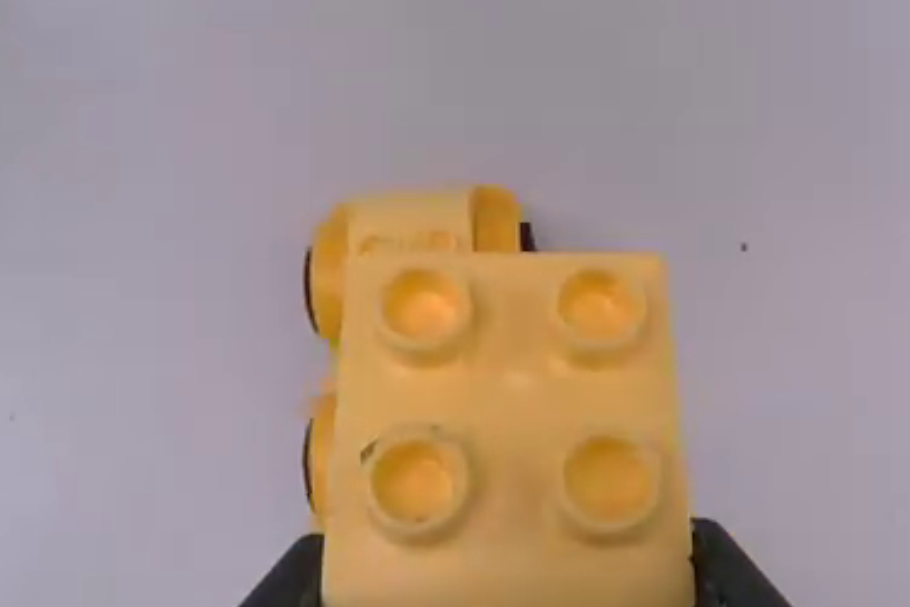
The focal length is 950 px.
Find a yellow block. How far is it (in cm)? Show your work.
Location: (507, 584)
Edges: (327, 522), (688, 522)
Apparent size = 688 - 327 = 361 px
Real size ≈ 3.2 cm
Distance from the camera = focal length · real size / apparent size = 950 · 3.2 / 361 = 8.4 cm
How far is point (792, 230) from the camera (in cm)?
27.2
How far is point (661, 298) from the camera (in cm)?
9.2
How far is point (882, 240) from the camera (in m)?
0.269
